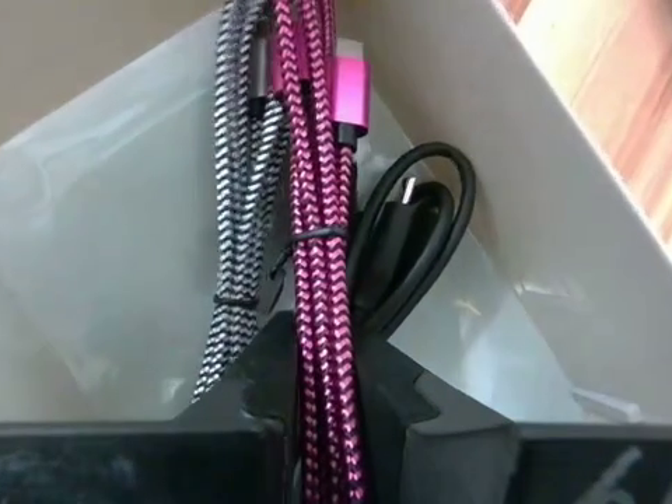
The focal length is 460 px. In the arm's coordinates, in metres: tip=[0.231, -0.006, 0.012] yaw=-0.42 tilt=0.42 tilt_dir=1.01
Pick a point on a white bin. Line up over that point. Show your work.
White bin: at (560, 324)
Going straight down, the gripper lands at: (310, 324)
Offset right in the picture ≈ 0.073 m
Offset up in the picture ≈ 0.001 m
Picture right, in the arm's axes = (cos(yaw), sin(yaw)) = (cos(-0.42), sin(-0.42)) = (0.913, -0.408)
Picture up, in the arm's axes = (-sin(yaw), cos(yaw)) = (0.408, 0.913)
Move = offset right × picture right + offset up × picture up = 0.073 × (0.913, -0.408) + 0.001 × (0.408, 0.913) = (0.067, -0.029) m
Goal = tip + move = (0.231, -0.006) + (0.067, -0.029) = (0.298, -0.035) m
Length of the move = √(0.067² + (-0.029)²) = 0.073 m
Lined up to begin with (within 0.02 m)? 0.073 ≥ 0.02, so no
